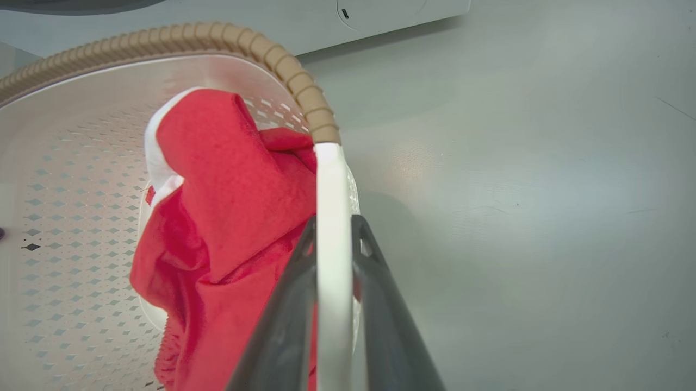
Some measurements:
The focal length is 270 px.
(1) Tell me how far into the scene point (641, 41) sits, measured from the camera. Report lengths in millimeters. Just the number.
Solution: 220
